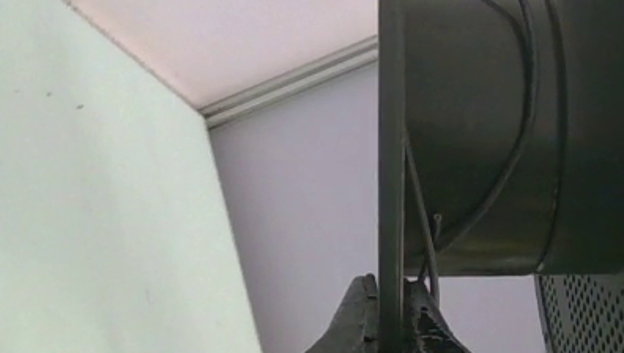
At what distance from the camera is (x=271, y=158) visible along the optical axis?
3.345ft

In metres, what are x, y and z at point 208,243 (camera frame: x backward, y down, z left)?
(-0.848, 0.083, 0.123)

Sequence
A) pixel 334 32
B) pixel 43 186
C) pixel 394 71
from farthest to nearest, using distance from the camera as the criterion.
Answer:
pixel 334 32, pixel 43 186, pixel 394 71

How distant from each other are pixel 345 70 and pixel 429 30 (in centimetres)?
86.2

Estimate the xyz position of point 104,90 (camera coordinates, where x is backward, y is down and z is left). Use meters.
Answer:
(-0.749, -0.089, 0.213)

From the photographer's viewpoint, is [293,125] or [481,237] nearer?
[481,237]

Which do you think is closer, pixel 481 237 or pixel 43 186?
pixel 481 237

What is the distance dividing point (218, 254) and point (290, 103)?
0.284 m

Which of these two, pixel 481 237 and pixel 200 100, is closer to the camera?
pixel 481 237

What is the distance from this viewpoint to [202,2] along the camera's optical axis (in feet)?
2.759

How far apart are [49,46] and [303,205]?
41.3 cm

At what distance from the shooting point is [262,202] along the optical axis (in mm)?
1000

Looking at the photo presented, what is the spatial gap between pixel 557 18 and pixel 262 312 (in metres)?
0.823

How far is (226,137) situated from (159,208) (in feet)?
1.019

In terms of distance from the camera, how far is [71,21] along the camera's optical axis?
0.742 m

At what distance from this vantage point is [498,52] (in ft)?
0.516

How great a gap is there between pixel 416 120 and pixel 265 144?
34.70 inches

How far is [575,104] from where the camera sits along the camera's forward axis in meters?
0.150

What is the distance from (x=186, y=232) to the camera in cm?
79.8

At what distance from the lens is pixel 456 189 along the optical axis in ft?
0.508

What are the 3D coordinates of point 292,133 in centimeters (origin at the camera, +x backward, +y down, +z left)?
(-102.2, -6.3, 2.6)

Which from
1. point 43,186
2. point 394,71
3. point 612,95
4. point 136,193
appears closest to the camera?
point 394,71

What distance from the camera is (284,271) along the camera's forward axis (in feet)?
3.133
